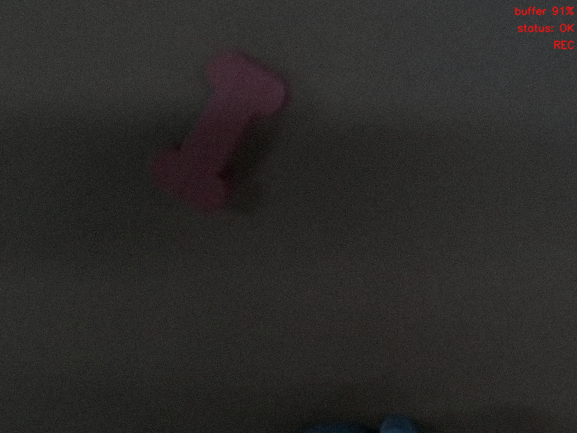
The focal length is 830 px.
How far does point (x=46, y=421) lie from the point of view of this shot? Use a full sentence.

Looking through the camera, point (x=46, y=421) is about 19.7 centimetres away.

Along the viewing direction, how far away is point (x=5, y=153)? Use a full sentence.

The camera is separated from point (x=5, y=153) by 18.7 centimetres.

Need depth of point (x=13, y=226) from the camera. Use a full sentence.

The camera sees point (x=13, y=226) at a depth of 19.0 centimetres.

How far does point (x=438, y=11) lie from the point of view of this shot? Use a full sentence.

Point (x=438, y=11) lies at roughly 16.7 centimetres from the camera.

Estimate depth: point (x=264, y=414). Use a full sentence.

From where the picture was taken, point (x=264, y=414) is about 18.8 centimetres away.

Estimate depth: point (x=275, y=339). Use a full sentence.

The camera sees point (x=275, y=339) at a depth of 18.5 centimetres.

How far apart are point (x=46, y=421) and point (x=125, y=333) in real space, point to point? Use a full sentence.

Point (x=46, y=421) and point (x=125, y=333) sit about 2.8 centimetres from each other.

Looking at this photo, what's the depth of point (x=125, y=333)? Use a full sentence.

The camera sees point (x=125, y=333) at a depth of 19.0 centimetres.

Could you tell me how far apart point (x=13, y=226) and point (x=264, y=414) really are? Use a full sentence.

From point (x=13, y=226) to point (x=264, y=414) it is 6.8 centimetres.

